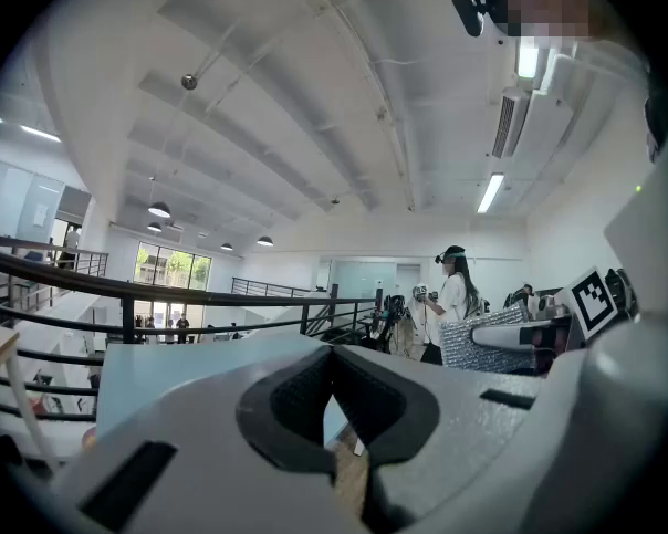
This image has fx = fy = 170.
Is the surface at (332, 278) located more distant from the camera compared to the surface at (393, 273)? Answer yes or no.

yes

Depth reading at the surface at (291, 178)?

3.86 meters

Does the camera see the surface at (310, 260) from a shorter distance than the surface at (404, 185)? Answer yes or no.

no

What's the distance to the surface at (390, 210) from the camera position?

4.65 meters

